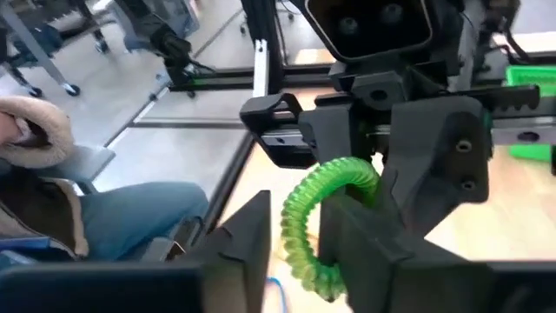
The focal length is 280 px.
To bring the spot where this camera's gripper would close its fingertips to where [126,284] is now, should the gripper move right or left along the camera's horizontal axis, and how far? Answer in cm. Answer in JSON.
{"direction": "left", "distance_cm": 2.9}

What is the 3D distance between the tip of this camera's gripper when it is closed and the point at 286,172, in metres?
0.32

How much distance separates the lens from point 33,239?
0.50 meters

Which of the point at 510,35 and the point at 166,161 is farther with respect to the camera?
the point at 166,161

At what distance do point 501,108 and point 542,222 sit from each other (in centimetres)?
28.4

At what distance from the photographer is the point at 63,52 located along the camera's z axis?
4304mm

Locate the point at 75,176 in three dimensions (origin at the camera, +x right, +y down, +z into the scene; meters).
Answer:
(-0.440, 0.049, 0.612)

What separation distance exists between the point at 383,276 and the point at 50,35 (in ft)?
13.51

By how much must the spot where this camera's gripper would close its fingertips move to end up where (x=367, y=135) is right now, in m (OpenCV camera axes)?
(0.035, -0.028, 0.034)

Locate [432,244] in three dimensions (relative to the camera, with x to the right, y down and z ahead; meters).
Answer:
(0.036, 0.021, 0.065)

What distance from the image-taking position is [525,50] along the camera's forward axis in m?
0.50

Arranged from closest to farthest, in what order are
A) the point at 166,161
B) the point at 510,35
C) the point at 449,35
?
the point at 449,35 → the point at 510,35 → the point at 166,161

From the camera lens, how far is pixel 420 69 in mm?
131

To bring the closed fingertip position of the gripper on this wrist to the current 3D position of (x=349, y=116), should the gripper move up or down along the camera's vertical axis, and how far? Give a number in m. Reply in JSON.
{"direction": "up", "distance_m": 0.036}

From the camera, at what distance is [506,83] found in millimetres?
401

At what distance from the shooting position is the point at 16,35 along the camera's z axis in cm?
275.0

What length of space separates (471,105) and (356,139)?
0.154ft

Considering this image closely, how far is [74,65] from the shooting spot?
149.87 inches

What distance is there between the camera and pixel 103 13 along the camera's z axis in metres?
3.62

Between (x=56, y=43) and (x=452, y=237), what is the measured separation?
13.382 feet

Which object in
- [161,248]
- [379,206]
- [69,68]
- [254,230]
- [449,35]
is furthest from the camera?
[69,68]

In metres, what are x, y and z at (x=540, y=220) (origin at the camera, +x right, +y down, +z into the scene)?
(0.285, 0.071, 0.303)

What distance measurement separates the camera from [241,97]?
7.585 feet

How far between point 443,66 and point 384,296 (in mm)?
108

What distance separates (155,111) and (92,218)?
1.97 metres

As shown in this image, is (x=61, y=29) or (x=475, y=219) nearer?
(x=475, y=219)
